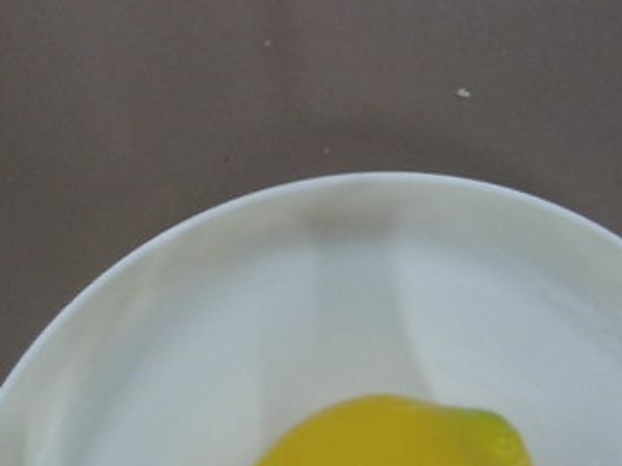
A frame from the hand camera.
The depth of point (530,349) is 18 centimetres.
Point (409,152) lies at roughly 18 centimetres from the camera.
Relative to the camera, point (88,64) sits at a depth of 18 centimetres.
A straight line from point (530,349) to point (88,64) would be 12 centimetres long.
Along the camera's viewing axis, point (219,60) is 18 centimetres out.
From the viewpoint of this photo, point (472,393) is 18 centimetres away.
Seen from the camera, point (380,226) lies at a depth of 17 centimetres.
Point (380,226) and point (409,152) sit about 2 centimetres from each other.
